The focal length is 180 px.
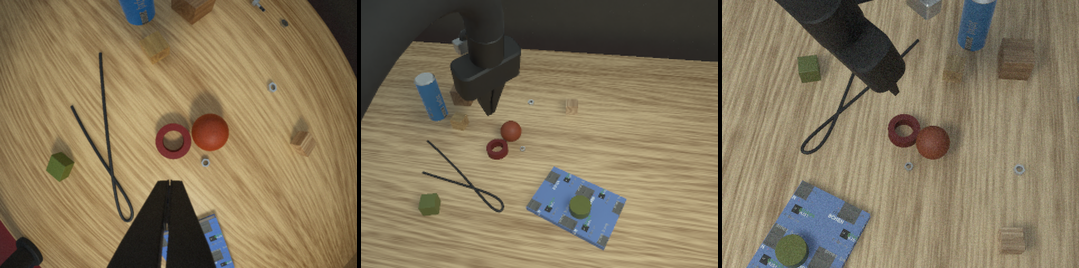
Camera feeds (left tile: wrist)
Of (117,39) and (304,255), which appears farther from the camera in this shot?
(304,255)

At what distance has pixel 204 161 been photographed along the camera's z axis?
0.283m

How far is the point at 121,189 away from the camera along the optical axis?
10.81 inches

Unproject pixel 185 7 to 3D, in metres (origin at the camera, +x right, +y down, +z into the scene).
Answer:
(0.010, -0.201, 0.228)

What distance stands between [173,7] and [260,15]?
174mm

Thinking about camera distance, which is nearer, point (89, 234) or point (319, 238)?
point (89, 234)

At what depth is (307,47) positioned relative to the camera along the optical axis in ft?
0.907

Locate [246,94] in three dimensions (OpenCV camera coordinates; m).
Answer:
(0.115, -0.067, 0.278)

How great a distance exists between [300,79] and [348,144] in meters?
0.239

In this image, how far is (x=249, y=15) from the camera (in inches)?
10.51

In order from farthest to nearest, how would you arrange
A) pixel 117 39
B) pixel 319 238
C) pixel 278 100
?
pixel 319 238 → pixel 278 100 → pixel 117 39

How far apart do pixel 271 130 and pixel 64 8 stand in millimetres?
482

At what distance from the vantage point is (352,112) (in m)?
0.294

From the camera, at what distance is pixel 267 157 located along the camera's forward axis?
0.288 meters

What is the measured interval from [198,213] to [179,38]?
0.305 m

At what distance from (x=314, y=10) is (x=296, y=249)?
2.007ft

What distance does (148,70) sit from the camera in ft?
0.878

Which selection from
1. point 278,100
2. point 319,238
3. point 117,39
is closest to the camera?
point 117,39

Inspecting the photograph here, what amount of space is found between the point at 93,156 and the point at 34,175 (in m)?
0.158

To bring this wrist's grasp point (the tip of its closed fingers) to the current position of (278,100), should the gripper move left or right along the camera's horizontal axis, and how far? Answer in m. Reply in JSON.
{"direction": "right", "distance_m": 0.189}

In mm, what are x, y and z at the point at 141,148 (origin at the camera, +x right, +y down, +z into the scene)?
(-59, 23, 276)

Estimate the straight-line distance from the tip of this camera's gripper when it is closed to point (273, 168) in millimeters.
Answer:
245

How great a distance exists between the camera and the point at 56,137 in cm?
26.8

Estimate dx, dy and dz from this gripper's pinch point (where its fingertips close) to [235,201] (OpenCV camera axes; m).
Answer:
(0.110, 0.084, 0.161)

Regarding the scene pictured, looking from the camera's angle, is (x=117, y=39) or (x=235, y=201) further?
(x=235, y=201)

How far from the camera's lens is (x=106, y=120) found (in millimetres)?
266

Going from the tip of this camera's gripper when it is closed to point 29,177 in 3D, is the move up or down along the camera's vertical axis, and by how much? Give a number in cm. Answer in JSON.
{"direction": "down", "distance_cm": 5.4}
